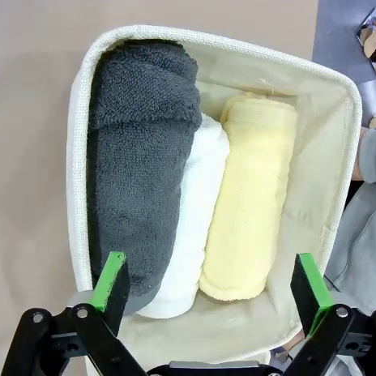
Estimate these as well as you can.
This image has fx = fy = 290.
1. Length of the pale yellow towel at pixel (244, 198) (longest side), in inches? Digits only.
8.0
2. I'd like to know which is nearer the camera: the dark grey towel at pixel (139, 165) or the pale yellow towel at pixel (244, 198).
dark grey towel
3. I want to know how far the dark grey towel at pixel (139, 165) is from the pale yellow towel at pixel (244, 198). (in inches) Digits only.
5.0
